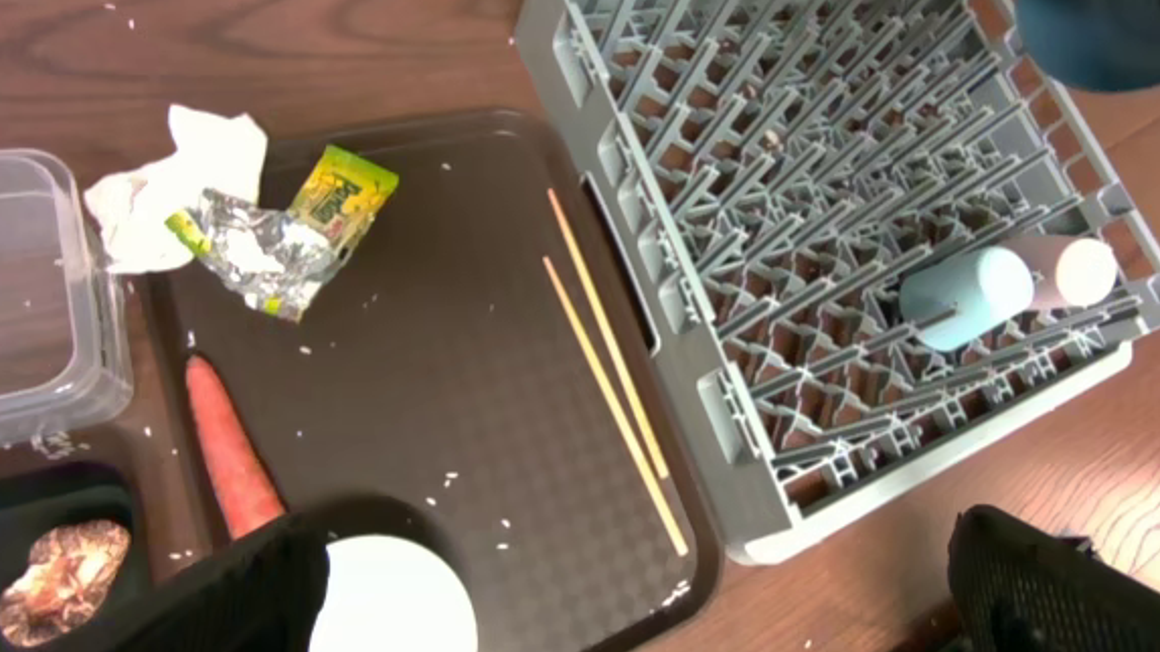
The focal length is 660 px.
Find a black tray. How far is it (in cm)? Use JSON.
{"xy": [45, 503], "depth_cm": 35.7}
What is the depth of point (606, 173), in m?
0.491
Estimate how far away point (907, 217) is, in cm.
64.0
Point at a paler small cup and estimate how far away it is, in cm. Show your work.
Location: (1082, 268)
Endpoints: (1060, 235), (1060, 306)
Size in pixels = 306 - 235 = 71 px
Real size ≈ 5.5 cm
Depth = focal length * real size / size in pixels = 660 * 5.5 / 71 = 51.1 cm
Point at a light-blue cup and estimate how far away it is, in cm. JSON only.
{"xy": [964, 294], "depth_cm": 52.5}
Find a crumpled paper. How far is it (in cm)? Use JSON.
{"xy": [179, 177], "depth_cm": 40.0}
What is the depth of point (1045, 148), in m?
0.659
